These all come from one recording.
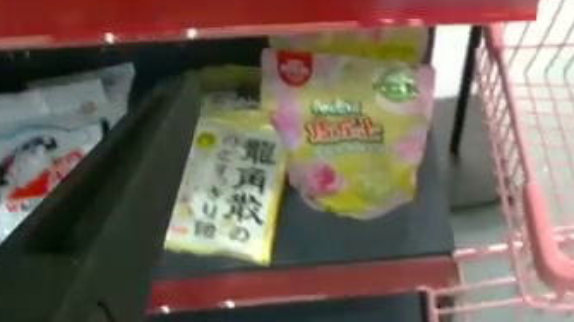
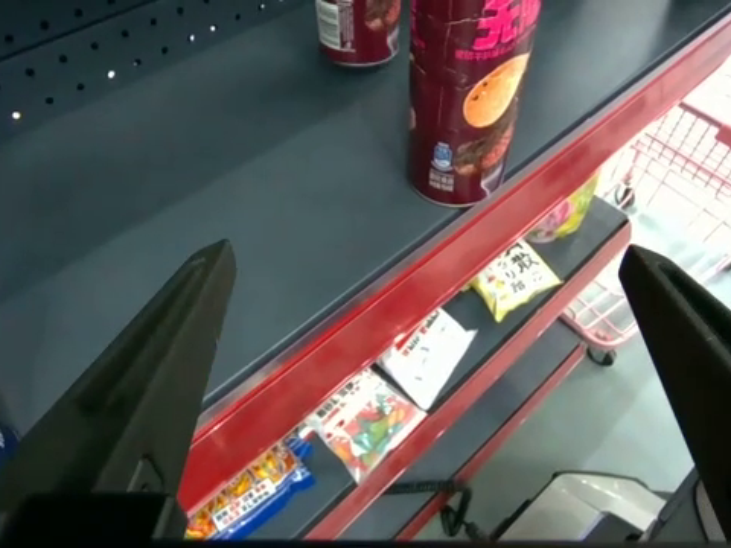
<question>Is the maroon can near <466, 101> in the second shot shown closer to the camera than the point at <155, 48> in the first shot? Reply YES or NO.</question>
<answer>YES.</answer>
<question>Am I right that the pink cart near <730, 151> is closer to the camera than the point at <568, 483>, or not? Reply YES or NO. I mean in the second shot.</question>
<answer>YES.</answer>
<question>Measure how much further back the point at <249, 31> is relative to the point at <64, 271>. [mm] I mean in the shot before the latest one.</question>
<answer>Roughly 219 mm.</answer>
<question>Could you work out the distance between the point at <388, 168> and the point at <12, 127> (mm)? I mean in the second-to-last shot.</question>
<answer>Roughly 448 mm.</answer>
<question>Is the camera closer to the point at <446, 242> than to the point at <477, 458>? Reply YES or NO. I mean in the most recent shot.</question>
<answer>YES.</answer>
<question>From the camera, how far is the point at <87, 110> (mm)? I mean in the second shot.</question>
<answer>Roughly 417 mm.</answer>
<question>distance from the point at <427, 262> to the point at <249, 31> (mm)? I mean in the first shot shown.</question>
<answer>Roughly 418 mm.</answer>
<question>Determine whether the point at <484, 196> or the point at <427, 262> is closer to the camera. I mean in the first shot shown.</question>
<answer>The point at <427, 262>.</answer>
